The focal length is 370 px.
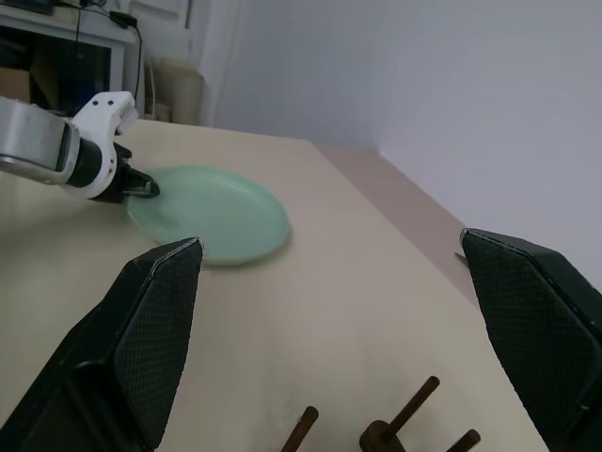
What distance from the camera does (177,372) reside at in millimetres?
81

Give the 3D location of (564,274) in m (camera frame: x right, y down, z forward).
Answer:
(0.052, 0.009, 0.070)

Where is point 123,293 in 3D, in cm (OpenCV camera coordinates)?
(-3.2, 1.3, 6.8)

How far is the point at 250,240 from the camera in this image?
0.46 metres

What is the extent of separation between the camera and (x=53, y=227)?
14.80 inches

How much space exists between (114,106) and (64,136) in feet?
0.25

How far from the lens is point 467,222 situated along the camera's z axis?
721 mm

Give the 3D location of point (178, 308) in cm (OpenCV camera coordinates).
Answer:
(-2.6, 1.8, 8.2)

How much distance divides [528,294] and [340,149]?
0.81 metres

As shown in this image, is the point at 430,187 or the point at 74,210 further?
the point at 430,187

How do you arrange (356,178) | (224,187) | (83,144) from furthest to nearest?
(356,178), (224,187), (83,144)

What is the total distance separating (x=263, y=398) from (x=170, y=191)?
0.984 ft

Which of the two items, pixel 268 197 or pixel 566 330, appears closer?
pixel 566 330

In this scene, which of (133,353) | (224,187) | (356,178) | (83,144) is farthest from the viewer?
(356,178)

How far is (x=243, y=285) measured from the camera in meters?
0.39

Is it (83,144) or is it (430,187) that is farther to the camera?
(430,187)

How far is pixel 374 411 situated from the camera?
314 millimetres

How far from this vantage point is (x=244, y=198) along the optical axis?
54.0 centimetres

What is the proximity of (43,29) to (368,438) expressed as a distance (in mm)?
1374

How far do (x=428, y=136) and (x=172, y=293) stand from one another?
78.4 centimetres

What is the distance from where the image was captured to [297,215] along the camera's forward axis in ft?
1.82

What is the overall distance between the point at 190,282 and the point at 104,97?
364mm

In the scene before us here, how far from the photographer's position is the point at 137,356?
0.06 metres
